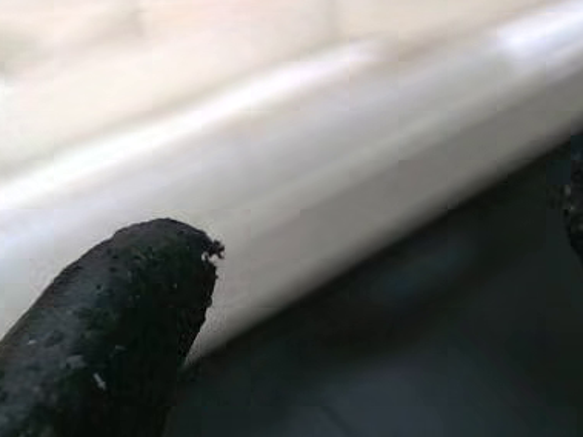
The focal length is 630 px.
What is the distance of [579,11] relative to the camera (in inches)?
8.07

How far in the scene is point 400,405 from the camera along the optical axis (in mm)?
156

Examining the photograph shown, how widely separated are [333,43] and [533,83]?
0.11 meters

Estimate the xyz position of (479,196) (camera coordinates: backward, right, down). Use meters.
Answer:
(-0.203, 0.061, -0.007)

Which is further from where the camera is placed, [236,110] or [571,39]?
[236,110]

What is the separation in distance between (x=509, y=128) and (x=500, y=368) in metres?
0.07

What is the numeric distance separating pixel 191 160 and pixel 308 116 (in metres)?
0.03

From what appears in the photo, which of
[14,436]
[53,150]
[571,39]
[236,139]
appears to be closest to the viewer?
[14,436]

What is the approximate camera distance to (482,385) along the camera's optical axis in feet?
0.51

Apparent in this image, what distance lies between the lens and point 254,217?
0.16 meters

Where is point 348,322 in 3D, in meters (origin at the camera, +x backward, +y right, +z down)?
(-0.174, 0.016, 0.028)

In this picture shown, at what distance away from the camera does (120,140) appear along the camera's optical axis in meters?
0.24

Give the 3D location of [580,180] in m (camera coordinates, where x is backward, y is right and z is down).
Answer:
(-0.090, 0.043, -0.006)

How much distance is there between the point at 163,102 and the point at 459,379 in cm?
16.0

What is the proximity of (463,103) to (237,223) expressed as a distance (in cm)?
7.3

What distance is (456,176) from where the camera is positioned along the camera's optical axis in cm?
18.9

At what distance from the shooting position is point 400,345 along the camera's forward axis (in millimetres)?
168

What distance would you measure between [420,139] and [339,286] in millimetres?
48

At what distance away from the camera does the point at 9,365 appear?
0.06m

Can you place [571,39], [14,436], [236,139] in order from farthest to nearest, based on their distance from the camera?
[571,39] → [236,139] → [14,436]

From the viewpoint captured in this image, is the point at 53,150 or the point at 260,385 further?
the point at 53,150

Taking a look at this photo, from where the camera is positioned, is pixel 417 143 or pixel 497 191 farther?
pixel 497 191

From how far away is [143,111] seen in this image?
252 millimetres
